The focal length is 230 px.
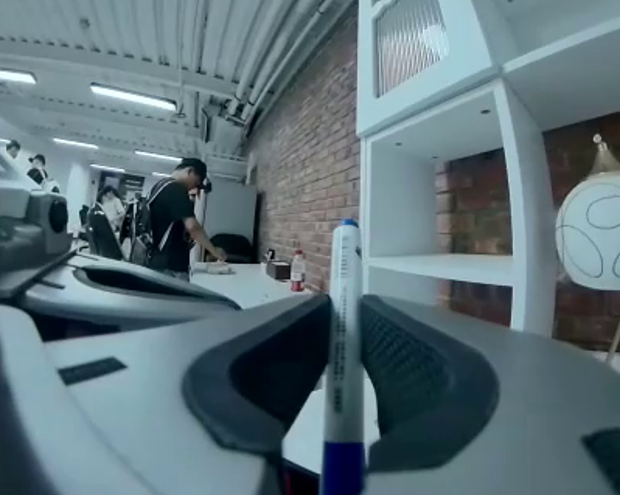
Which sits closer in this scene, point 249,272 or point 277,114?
point 249,272

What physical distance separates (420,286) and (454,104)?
38.7cm

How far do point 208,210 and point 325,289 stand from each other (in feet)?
5.133

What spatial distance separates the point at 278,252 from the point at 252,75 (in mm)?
1885

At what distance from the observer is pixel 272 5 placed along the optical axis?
1032mm

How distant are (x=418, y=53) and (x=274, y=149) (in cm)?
202.6

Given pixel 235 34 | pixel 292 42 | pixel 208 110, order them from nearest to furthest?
pixel 292 42 → pixel 235 34 → pixel 208 110

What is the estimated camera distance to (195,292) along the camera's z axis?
0.138 metres

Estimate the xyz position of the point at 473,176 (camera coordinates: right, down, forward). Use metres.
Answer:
(0.418, -0.166, 0.491)

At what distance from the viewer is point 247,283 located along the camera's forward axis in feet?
4.540

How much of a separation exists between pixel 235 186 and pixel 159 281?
2.375 meters

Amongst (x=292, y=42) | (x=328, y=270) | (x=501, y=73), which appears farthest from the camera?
(x=292, y=42)

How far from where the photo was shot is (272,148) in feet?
7.198

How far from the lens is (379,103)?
14.32 inches

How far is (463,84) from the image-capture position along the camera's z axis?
0.705ft

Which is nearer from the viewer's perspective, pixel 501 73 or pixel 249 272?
pixel 501 73

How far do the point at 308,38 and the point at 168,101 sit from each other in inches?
83.48

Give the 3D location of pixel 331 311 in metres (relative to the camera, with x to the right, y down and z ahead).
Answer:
(0.010, 0.032, 0.118)

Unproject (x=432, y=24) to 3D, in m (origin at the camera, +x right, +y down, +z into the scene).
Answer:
(0.195, -0.359, 0.234)

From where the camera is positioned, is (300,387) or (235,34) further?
(235,34)

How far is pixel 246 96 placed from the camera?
234.1cm

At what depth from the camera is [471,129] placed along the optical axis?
0.303m

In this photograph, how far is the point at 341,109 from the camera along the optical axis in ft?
3.517
